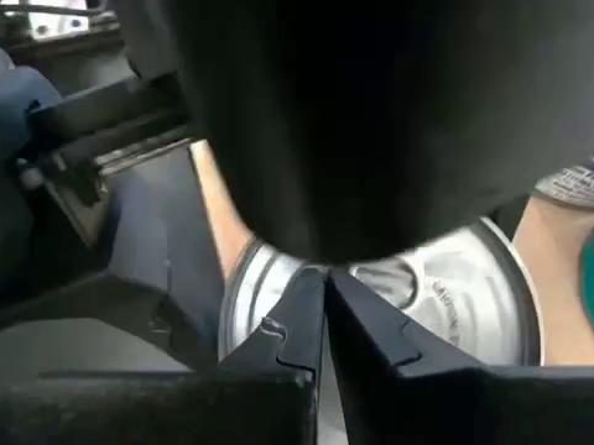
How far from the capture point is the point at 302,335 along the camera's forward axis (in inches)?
2.69

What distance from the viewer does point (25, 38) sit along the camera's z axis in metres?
0.366

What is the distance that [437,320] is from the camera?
0.120 m

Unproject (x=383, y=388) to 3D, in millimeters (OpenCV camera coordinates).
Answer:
(13, 26, 62)

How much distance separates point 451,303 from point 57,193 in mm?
109

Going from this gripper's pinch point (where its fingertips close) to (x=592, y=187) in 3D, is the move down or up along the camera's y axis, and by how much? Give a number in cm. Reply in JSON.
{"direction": "up", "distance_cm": 3.3}

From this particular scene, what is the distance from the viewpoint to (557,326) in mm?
152

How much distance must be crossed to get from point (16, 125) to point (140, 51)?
29 mm

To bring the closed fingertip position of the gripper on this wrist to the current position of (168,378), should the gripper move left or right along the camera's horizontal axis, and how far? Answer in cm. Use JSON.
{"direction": "left", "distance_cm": 2.1}

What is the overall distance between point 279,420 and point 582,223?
0.185 meters

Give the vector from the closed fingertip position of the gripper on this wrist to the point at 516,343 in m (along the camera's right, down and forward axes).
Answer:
(0.057, 0.018, 0.013)

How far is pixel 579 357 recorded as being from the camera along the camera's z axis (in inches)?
5.85

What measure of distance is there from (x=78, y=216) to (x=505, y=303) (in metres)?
0.121

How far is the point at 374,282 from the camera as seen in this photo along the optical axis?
12.1 cm

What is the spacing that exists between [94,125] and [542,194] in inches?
6.86

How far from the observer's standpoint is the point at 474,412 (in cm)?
3.7

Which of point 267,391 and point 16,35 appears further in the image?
point 16,35

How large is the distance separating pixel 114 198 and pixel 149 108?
2.7cm

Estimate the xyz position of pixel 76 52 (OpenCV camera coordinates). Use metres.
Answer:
(-0.210, -0.161, 0.377)

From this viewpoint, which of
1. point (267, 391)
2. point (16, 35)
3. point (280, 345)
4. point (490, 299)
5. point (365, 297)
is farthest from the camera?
point (16, 35)

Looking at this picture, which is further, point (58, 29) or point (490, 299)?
point (58, 29)

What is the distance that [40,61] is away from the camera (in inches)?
14.59

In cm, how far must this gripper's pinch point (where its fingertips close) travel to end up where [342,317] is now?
2.4

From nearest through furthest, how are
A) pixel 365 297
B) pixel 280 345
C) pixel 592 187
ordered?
pixel 280 345 < pixel 365 297 < pixel 592 187

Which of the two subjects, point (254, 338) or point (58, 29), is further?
point (58, 29)

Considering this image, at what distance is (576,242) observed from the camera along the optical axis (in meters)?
0.167

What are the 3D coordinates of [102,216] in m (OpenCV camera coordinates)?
(-0.046, -0.001, 0.094)
